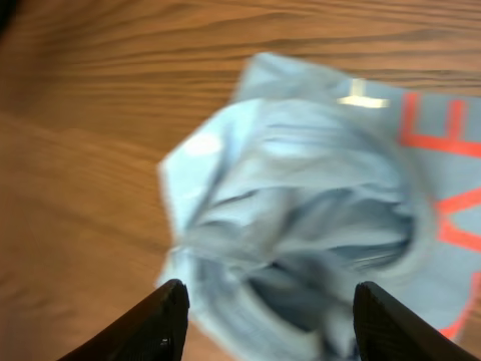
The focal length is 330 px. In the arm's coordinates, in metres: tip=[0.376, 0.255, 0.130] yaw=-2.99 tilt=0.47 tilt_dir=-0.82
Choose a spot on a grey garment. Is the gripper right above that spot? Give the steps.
Grey garment: pixel (303, 197)
Where the gripper would land: (320, 226)
Gap right in the picture ≈ -0.010 m
Gap up in the picture ≈ 0.018 m
Picture right, in the arm's axes = (cos(yaw), sin(yaw)) = (cos(-2.99), sin(-2.99)) = (-0.989, -0.151)
Picture up, in the arm's axes = (-sin(yaw), cos(yaw)) = (0.151, -0.989)
Move = gap right × picture right + gap up × picture up = -0.010 × (-0.989, -0.151) + 0.018 × (0.151, -0.989) = (0.013, -0.016) m
Target = tip + move = (0.376, 0.255) + (0.013, -0.016) = (0.389, 0.239) m
Length of the move = √(0.013² + (-0.016)²) = 0.021 m
Lined up (within 0.02 m)? 0.021 ≥ 0.02, so no
